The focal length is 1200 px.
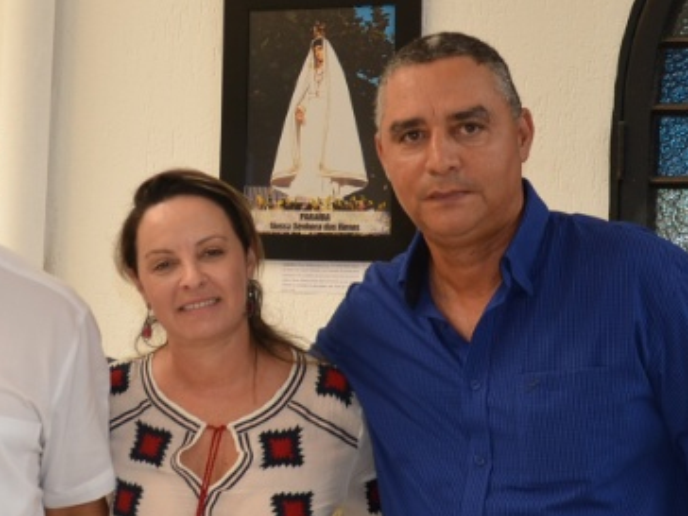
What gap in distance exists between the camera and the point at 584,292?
187cm

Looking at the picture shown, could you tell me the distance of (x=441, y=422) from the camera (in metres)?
1.90

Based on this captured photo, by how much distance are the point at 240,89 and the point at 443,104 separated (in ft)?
4.48

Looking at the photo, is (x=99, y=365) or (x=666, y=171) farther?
(x=666, y=171)

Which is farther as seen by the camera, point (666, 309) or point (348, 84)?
point (348, 84)

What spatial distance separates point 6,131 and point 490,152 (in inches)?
67.8

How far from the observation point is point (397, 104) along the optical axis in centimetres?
189

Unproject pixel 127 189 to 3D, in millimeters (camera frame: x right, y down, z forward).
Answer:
(-590, -187, 3225)

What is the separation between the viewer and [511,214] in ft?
6.29

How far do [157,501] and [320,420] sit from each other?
31 cm

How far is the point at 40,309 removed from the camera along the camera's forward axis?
6.50 feet

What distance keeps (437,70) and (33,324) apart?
2.54ft

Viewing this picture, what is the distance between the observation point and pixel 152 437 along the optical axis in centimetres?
202

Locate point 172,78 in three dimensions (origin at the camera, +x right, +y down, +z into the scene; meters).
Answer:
(-0.46, -0.48, 3.20)

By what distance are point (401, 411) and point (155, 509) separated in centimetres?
44

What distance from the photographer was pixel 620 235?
1.91 m

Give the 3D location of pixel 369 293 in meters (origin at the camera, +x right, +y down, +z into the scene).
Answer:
(0.04, 0.06, 2.10)

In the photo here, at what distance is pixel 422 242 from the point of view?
2.02 meters

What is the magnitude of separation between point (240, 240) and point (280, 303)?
1103 millimetres

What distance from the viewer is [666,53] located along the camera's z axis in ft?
9.72

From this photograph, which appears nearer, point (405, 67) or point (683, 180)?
point (405, 67)
